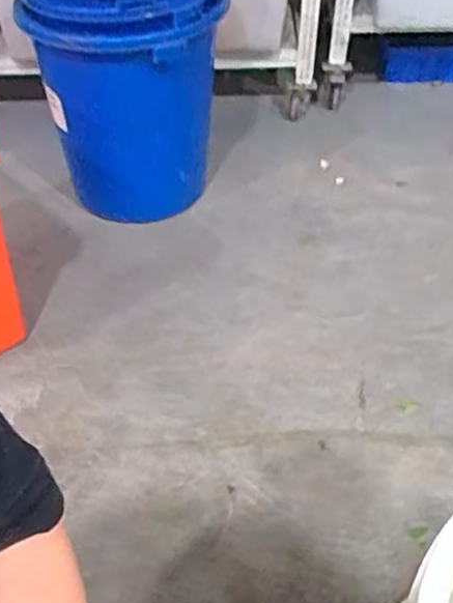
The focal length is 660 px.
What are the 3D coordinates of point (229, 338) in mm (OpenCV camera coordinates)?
(7, 93, 1649)

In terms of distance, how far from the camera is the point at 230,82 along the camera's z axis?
2473 millimetres

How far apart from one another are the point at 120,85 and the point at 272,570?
1.13 metres

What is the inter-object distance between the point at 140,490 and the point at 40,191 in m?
1.11

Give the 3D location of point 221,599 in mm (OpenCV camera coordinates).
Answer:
(-8, 519, 1108)

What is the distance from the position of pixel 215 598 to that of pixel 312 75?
5.928ft

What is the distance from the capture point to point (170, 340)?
1.63m

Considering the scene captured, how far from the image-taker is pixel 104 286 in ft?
5.77

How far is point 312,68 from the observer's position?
2.38 meters

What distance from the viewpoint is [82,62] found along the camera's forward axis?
1575 millimetres

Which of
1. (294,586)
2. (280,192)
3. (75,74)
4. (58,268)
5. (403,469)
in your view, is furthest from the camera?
(280,192)

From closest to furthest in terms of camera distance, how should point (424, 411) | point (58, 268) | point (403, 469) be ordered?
point (403, 469) < point (424, 411) < point (58, 268)

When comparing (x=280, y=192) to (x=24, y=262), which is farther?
(x=280, y=192)

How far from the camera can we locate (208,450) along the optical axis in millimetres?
1351

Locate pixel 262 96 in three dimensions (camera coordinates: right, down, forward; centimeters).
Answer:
(12.6, -72.2, 246.7)

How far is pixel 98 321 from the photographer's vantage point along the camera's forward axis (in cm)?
164.8

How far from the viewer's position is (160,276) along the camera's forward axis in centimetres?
180.8

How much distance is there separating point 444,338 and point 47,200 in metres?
1.19

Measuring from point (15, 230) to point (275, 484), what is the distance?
1.07m

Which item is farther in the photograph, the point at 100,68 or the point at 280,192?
the point at 280,192

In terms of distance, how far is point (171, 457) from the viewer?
133.3cm

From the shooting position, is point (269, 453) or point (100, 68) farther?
point (100, 68)

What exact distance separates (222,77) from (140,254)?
92.8 centimetres
